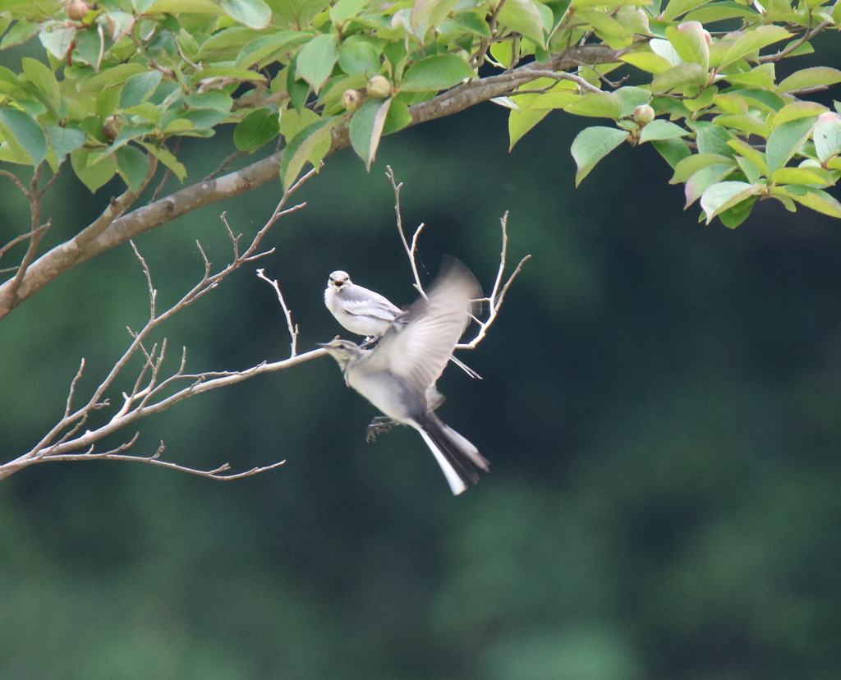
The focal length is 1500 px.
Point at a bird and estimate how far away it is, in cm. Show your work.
Location: (420, 368)
Opposite edges: (445, 259), (453, 493)
Apparent size = √((453 - 445)² + (493 - 259)²) = 234 px
Actual size ≈ 14.5 cm
Distance = focal length × actual size / apparent size = 1500 × 14.5 / 234 = 92.9 cm
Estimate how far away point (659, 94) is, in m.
0.813
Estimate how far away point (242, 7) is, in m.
0.736
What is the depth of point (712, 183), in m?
0.752
